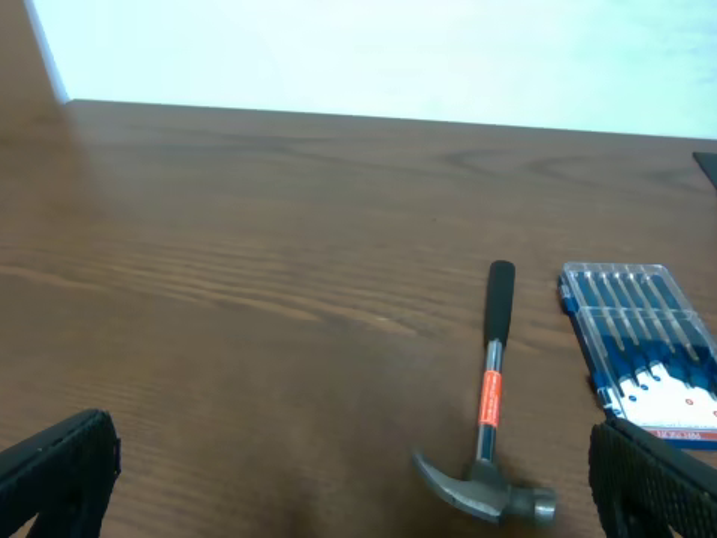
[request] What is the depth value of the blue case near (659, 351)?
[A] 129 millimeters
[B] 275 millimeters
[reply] [B]
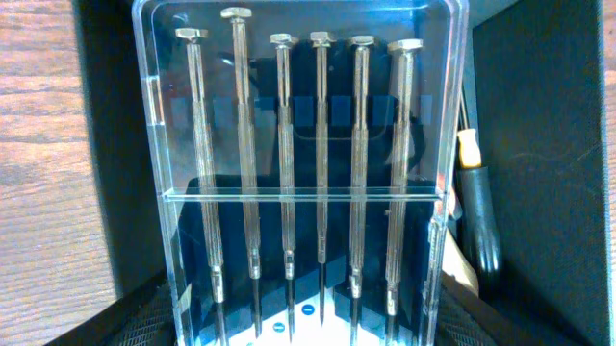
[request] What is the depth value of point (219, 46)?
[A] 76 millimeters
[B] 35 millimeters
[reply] [A]
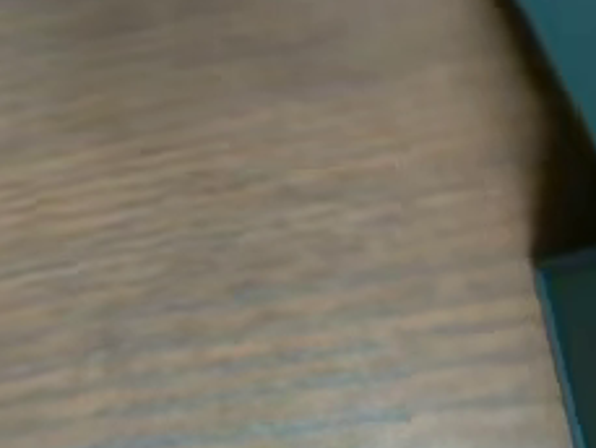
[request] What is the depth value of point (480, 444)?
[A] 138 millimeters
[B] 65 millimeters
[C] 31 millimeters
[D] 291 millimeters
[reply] [D]
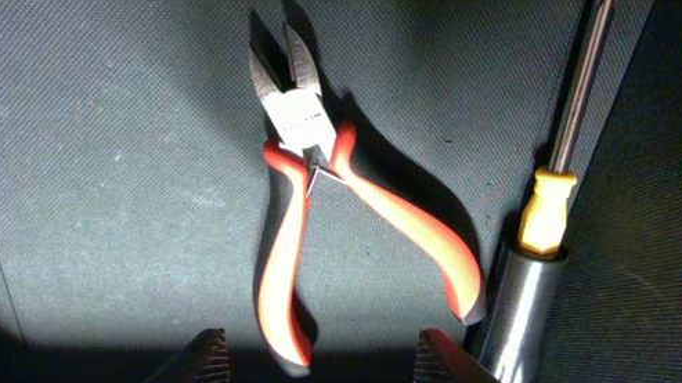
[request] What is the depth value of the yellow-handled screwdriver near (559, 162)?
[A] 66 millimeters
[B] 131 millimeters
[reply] [B]
